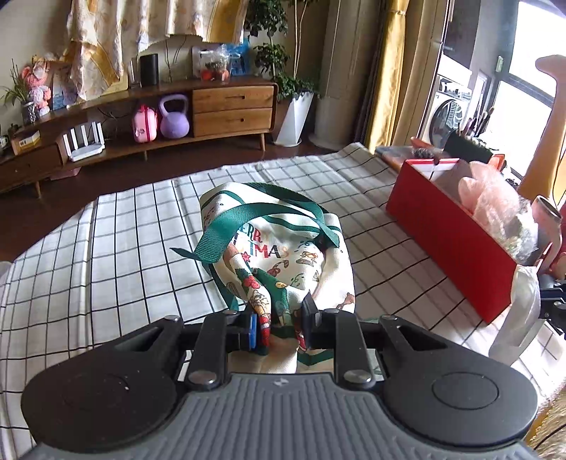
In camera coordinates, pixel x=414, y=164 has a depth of 0.40 m.
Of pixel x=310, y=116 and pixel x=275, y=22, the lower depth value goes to pixel x=275, y=22.
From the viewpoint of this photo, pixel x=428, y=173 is 0.44 m away.
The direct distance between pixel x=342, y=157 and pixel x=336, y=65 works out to 1.32 m.
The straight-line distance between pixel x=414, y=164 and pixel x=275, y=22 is 1.47 m.
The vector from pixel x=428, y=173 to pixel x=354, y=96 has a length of 1.46 m.
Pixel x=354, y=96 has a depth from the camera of 1.61 m.
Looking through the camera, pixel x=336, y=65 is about 1.50 m away.
